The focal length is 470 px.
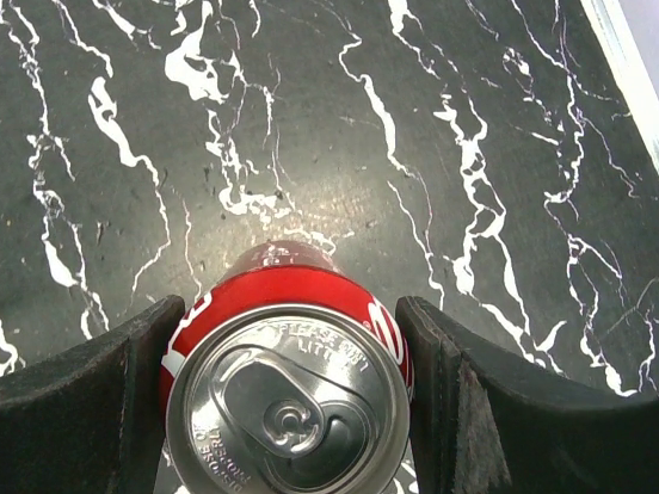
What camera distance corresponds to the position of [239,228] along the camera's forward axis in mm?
260

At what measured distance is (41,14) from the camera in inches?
10.02

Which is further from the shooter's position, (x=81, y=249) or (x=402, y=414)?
(x=81, y=249)

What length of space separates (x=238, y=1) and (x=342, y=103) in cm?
8.3

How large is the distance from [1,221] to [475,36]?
0.947 ft

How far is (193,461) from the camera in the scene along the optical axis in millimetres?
105

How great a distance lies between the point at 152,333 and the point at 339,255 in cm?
15.9

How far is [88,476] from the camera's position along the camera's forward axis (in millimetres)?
82

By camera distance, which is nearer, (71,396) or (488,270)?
(71,396)

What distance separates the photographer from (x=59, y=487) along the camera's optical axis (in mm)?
72

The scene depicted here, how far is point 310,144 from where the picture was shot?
267 millimetres

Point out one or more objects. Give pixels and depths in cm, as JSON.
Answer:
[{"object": "table", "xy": [55, 141], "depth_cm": 25.2}]

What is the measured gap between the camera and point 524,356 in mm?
275

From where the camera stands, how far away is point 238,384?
0.335 ft

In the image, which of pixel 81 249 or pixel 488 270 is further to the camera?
pixel 488 270

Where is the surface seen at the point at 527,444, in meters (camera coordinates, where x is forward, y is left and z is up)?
(0.067, -0.028, -0.028)

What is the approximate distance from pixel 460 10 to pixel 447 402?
256mm

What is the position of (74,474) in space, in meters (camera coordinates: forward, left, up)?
(0.077, 0.043, -0.038)
